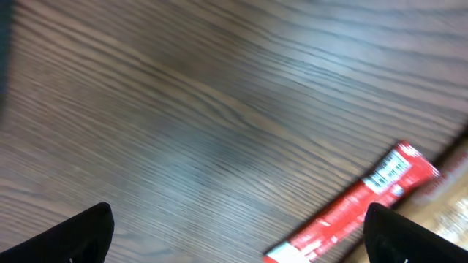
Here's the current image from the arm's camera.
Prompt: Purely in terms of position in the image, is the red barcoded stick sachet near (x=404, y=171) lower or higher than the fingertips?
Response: The red barcoded stick sachet near (x=404, y=171) is higher in the image.

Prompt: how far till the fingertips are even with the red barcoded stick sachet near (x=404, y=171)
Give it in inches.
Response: Something like 3.1 inches.

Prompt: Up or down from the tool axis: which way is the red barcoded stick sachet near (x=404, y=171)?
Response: The gripper should go down.

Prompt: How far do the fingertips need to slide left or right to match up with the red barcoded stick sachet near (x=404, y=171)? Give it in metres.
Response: Approximately 0.130 metres to the right.

